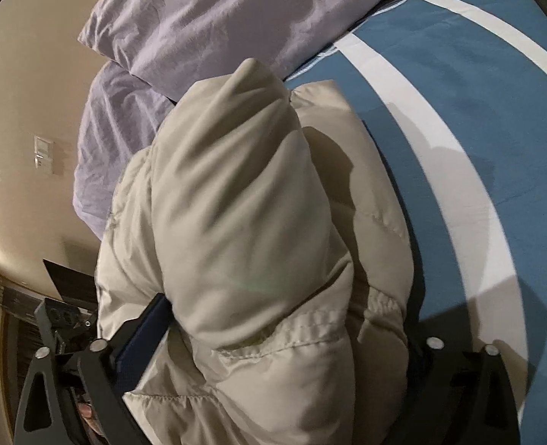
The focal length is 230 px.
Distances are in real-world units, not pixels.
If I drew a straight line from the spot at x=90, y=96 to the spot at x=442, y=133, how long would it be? Just about 56.7 cm.
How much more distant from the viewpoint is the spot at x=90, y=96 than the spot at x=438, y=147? Roughly 21.3 cm.
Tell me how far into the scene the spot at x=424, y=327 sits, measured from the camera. Looks like 8.6 cm.
